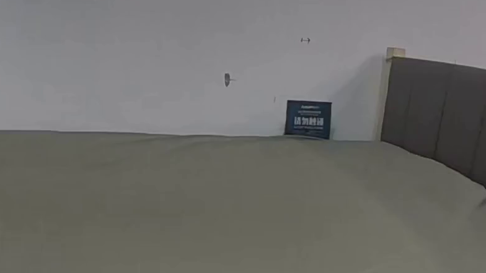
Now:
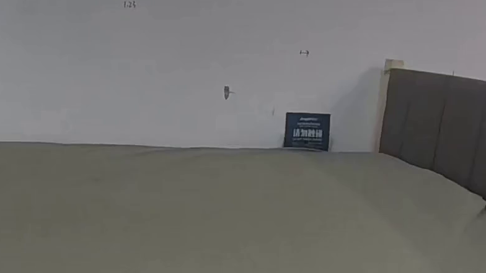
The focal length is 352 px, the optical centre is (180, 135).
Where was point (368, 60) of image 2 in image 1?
[370, 49]
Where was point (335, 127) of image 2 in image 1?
[336, 116]
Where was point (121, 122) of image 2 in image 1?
[121, 110]
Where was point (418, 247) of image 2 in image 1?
[419, 237]
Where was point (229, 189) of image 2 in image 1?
[229, 177]
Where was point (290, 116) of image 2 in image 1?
[291, 104]
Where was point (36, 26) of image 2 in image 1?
[35, 14]
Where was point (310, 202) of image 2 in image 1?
[311, 190]
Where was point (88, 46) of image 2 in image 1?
[87, 34]
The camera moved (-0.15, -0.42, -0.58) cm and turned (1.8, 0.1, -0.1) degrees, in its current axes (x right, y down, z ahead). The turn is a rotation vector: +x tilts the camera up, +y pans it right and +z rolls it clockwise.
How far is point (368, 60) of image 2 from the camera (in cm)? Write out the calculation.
Match in image 1: (370, 49)
Lens distortion: too large to triangulate
Depth by eye ≈ 117.6 cm
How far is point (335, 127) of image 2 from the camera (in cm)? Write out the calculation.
Match in image 1: (336, 116)
Lens distortion: too large to triangulate
Depth by eye ≈ 122.5 cm
